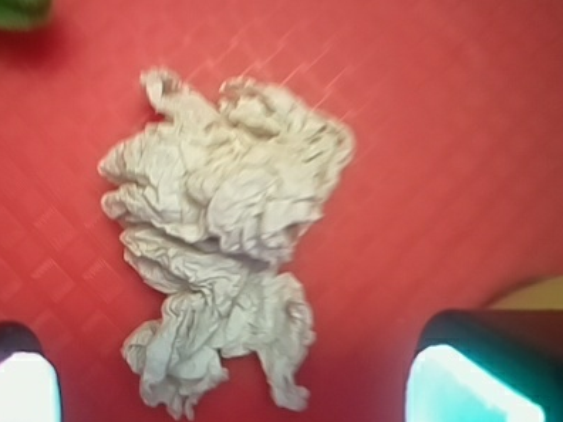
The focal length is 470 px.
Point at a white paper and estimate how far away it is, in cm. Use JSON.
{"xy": [222, 185], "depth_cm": 8.3}
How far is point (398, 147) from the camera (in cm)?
11.8
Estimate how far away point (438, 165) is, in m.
0.12
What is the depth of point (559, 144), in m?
0.12
